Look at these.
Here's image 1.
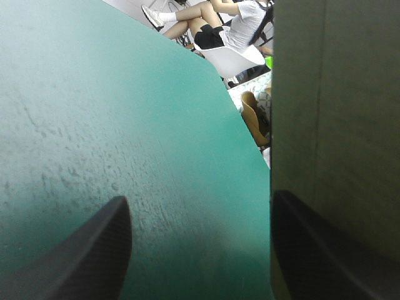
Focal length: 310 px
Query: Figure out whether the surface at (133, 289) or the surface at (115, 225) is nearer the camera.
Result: The surface at (115, 225).
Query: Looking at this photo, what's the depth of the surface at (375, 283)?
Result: 0.061 m.
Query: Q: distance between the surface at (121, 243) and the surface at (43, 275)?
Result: 0.038 m.
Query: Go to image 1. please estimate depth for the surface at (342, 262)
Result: 0.070 m.
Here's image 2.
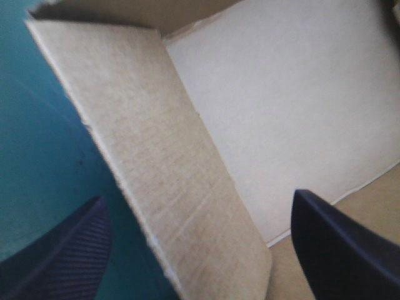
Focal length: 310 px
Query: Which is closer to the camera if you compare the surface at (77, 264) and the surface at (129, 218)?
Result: The surface at (77, 264).
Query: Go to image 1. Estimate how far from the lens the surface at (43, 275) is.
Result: 0.069 m.
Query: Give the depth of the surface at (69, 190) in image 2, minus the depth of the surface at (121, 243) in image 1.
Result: 0.118 m.
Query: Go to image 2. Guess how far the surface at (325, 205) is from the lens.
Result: 0.101 m.
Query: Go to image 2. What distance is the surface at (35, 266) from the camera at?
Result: 0.073 m.
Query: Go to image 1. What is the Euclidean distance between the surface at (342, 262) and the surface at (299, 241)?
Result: 0.022 m.
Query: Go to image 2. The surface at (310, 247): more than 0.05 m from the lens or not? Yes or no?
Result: Yes.
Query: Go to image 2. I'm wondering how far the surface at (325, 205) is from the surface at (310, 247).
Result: 0.015 m.
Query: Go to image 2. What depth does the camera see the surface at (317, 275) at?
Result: 0.099 m.
